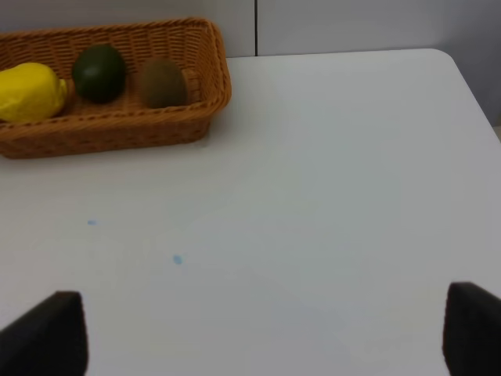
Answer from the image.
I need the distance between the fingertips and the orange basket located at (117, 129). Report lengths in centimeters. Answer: 42.4 cm
